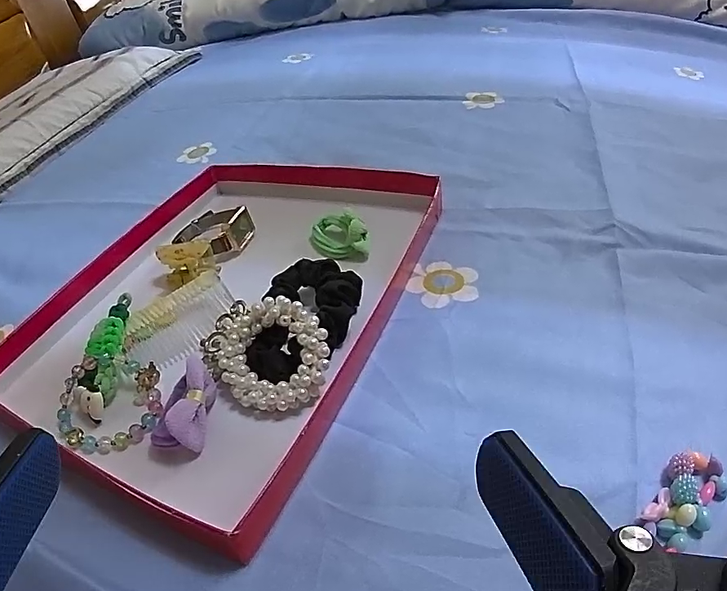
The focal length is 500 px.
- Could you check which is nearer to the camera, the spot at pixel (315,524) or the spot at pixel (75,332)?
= spot at pixel (315,524)
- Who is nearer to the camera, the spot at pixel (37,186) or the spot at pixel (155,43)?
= spot at pixel (37,186)
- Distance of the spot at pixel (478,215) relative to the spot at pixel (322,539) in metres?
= 0.253
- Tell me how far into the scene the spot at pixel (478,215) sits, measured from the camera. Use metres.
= 0.360
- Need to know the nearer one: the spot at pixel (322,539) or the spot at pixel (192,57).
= spot at pixel (322,539)
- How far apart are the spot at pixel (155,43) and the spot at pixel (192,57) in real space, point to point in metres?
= 0.152
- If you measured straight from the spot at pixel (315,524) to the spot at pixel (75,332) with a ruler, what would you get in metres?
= 0.220
